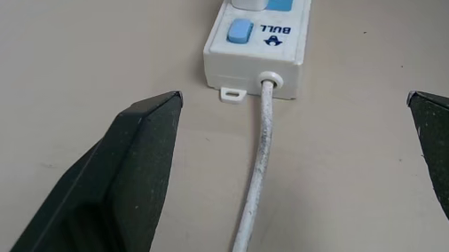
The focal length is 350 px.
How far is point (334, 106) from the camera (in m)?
0.21
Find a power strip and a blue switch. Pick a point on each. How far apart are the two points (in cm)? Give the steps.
Power strip: pixel (254, 47), depth ≈ 19.4 cm
Blue switch: pixel (241, 26), depth ≈ 20.1 cm
Gap in the image plane ≈ 1.5 cm
Depth gap = 20.1 - 19.4 = 0.7 cm
Total distance = sqrt(gap in the image plane^2 + depth gap^2) = sqrt(1.5^2 + 0.7^2) = 1.7 cm
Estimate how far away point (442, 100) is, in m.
0.09
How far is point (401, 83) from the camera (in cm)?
22.2
